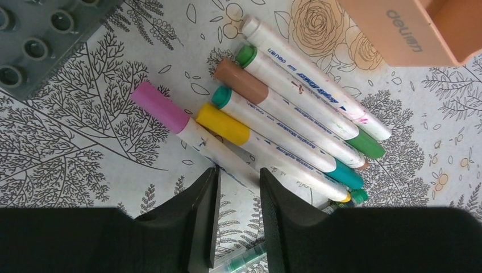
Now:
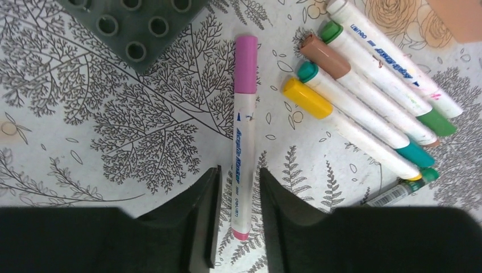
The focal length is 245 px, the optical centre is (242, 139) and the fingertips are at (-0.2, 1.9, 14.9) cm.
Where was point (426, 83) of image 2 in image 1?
[352, 108]
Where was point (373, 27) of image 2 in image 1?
[290, 52]
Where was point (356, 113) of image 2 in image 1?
[277, 139]
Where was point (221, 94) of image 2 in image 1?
[128, 118]
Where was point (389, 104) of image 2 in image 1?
[314, 130]
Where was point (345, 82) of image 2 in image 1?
[264, 108]
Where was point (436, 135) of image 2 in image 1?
[365, 158]
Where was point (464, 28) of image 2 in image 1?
[393, 52]
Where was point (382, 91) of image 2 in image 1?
[305, 116]
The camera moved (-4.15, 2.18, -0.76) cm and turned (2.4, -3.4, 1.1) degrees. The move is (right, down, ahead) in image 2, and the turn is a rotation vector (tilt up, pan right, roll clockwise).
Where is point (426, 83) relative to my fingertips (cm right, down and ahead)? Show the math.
Match in image 1: (352, 108)
Lens distortion: small
With the camera's turn undone = (352, 108) rotated by (-2.4, 3.4, -1.1) degrees = (369, 115)
Shift in x = 369 - 426 = -57 px
Pixels from centre = 369 - 242 = 127 px
Depth = (focal length * move right - pixels from centre * move ahead) / shift = (245 * (-4.15) - 127 * (-0.76)) / (-57) = (-1016.75 - (-96.52)) / (-57) = -920.23 / (-57) = 16.1 cm
Right of the camera = (x - centre x) * depth / focal length = (426 - 242) * 16.1 / 245 = 12.1 cm
Down from the camera = (y - centre y) * depth / focal length = (83 - 139) * 16.1 / 245 = -3.7 cm
From the fingertips = (right, down, depth) - fingertips = (12.1, -3.7, 16.1) - (-0.2, 1.9, 14.9) = (12.3, -5.6, 1.2) cm
Would the fingertips close on that exact spot? no
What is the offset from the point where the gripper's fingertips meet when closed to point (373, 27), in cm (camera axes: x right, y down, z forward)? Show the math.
Match in image 1: (290, 52)
Lens distortion: small
With the camera's turn undone = (290, 52) rotated by (-2.4, 3.4, -1.1) degrees = (303, 61)
Shift in x = 303 - 373 = -70 px
Pixels from centre = 303 - 242 = 61 px
Depth = (focal length * move right - pixels from centre * move ahead) / shift = (245 * (-4.15) - 61 * (-0.76)) / (-70) = (-1016.75 - (-46.36)) / (-70) = -970.39 / (-70) = 13.9 cm
Right of the camera = (x - centre x) * depth / focal length = (373 - 242) * 13.9 / 245 = 7.4 cm
Down from the camera = (y - centre y) * depth / focal length = (27 - 139) * 13.9 / 245 = -6.4 cm
From the fingertips = (right, down, depth) - fingertips = (7.4, -6.4, 13.9) - (-0.2, 1.9, 14.9) = (7.6, -8.3, -1.0) cm
Would the fingertips close on that exact spot? no
